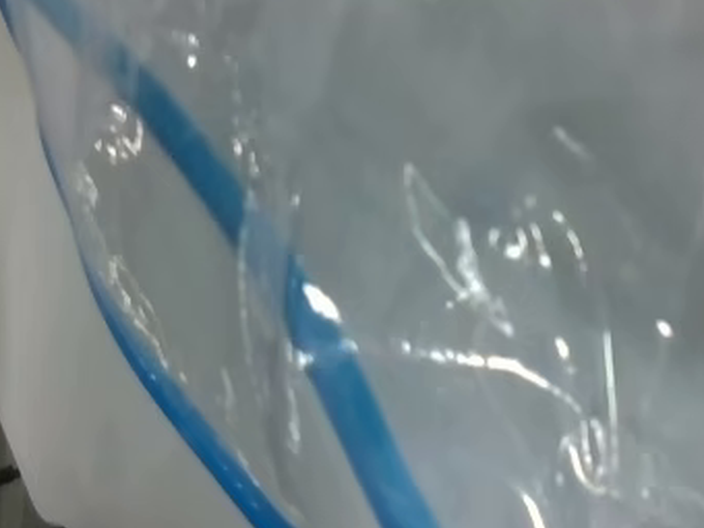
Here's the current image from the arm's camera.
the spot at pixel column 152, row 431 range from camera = 39.2 centimetres
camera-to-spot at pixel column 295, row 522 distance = 29.5 centimetres
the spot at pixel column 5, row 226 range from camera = 57.4 centimetres
